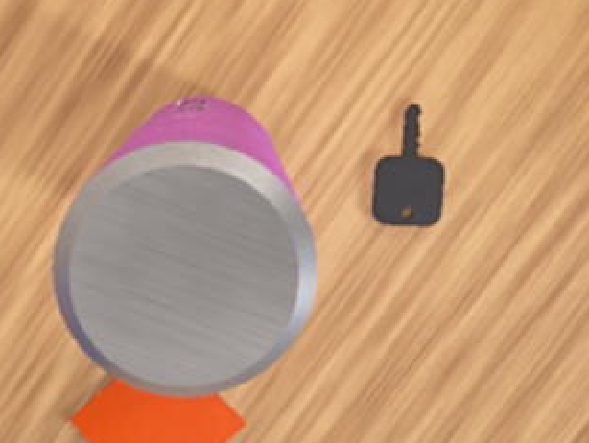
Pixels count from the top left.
(1) camera to the tile at (156, 432) longer than camera to the can at (187, 254)?
Solution: Yes.
(2) Camera distance of the key at (409, 181)?
Solution: Approximately 11.6 inches.
(3) I want to know how far the can at (187, 254) is from the tile at (156, 432).
Solution: Approximately 6.6 inches.
(4) The surface at (210, 317) — depth?
Solution: Approximately 6.4 inches.
